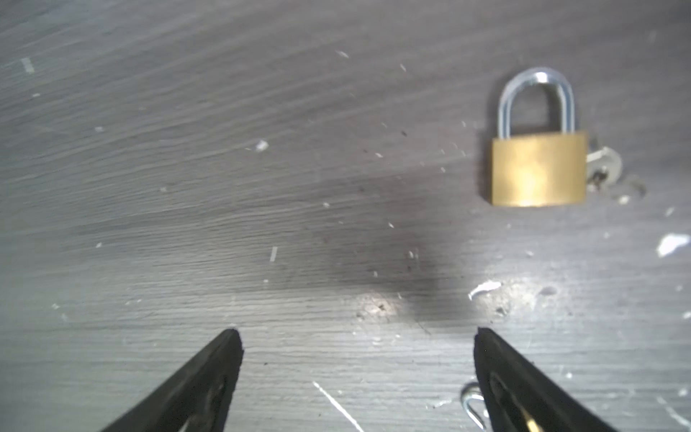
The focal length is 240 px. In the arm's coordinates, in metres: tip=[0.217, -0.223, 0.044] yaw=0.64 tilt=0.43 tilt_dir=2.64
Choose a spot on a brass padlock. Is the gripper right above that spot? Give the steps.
Brass padlock: pixel (538, 168)
Where the gripper would land: (365, 300)
Gap right in the picture: about 0.074 m
Gap up in the picture: about 0.064 m
Picture right, in the arm's axes = (cos(yaw), sin(yaw)) = (cos(0.64), sin(0.64)) = (0.802, 0.597)
Picture up, in the arm's axes = (-sin(yaw), cos(yaw)) = (-0.597, 0.802)
Move = gap right * picture right + gap up * picture up = 0.074 * (0.802, 0.597) + 0.064 * (-0.597, 0.802) = (0.021, 0.096) m
Goal = tip + move = (0.217, -0.223) + (0.021, 0.096) = (0.238, -0.127) m
Distance to move = sqrt(0.021^2 + 0.096^2) = 0.098 m
Lined up (within 0.02 m)? 0.098 >= 0.02, so no
